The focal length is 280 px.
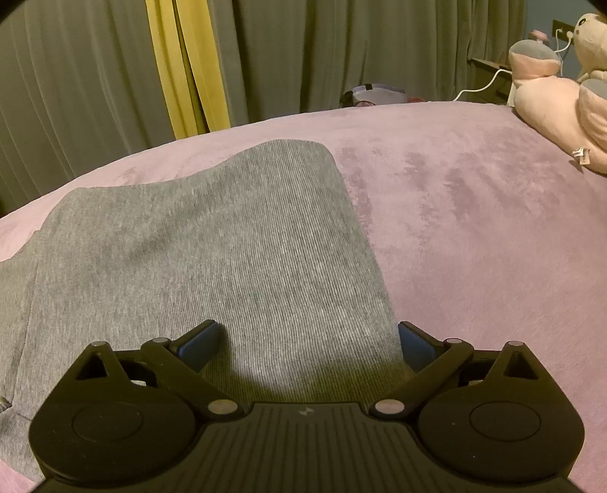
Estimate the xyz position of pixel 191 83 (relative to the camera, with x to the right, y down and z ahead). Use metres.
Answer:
(-0.448, -0.688, 0.866)

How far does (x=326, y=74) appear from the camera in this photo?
97.3cm

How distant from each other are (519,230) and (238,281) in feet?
0.77

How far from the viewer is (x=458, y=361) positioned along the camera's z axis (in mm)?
75

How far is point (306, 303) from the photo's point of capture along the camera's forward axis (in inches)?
5.62

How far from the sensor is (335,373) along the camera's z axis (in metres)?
0.12

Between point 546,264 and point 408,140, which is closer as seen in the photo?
point 546,264

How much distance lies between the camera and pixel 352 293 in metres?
0.14

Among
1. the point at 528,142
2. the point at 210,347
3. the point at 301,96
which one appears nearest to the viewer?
the point at 210,347

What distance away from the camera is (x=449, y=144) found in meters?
0.29

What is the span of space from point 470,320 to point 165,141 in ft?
4.01

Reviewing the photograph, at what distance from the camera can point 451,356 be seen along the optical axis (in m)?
0.08

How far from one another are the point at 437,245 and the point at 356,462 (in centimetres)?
18.9

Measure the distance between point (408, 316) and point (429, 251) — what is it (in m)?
0.06

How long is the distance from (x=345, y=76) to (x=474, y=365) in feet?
4.02

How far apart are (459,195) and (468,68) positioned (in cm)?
124.6

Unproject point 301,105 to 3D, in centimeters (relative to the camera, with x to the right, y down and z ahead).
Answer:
(-2.3, -65.3, 105.9)

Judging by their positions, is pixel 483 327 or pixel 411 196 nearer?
pixel 483 327

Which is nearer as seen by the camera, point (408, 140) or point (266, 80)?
point (408, 140)

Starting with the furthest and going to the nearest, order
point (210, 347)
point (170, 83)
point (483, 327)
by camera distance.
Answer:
1. point (170, 83)
2. point (483, 327)
3. point (210, 347)

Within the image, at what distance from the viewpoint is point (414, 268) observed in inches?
7.47

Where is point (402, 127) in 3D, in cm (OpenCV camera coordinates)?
(12.8, -17.9, 33.1)

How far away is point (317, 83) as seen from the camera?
997 millimetres
